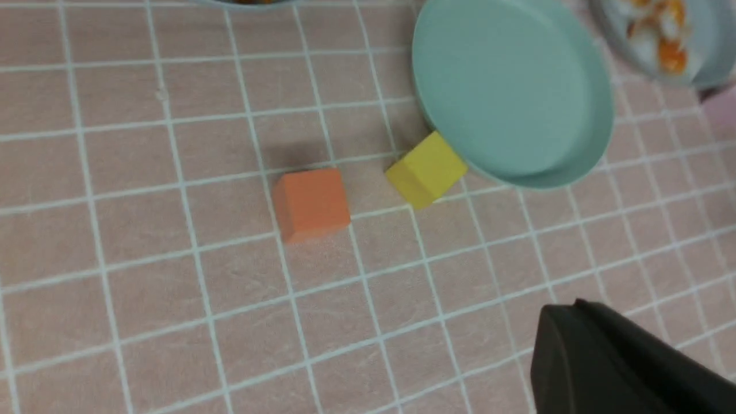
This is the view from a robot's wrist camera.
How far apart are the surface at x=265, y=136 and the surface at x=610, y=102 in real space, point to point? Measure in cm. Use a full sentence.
distance from the surface at x=265, y=136 to the surface at x=610, y=102 is roughly 30.5 centimetres
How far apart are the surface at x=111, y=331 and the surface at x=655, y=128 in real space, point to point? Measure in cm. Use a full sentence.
distance from the surface at x=111, y=331 to the surface at x=655, y=128 is roughly 49.6 centimetres
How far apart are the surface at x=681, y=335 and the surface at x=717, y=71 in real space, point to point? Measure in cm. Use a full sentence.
distance from the surface at x=681, y=335 to the surface at x=717, y=71 is roughly 30.1 centimetres
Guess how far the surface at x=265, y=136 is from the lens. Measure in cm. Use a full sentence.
From the lens, the surface at x=265, y=136 is about 34.5 centimetres away.
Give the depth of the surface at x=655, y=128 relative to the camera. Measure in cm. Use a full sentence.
Seen from the camera, the surface at x=655, y=128 lies at a depth of 50.8 centimetres.
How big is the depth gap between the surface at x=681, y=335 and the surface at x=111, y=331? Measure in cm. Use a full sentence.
From the camera, the surface at x=681, y=335 is more distant than the surface at x=111, y=331 by 16.3 centimetres.
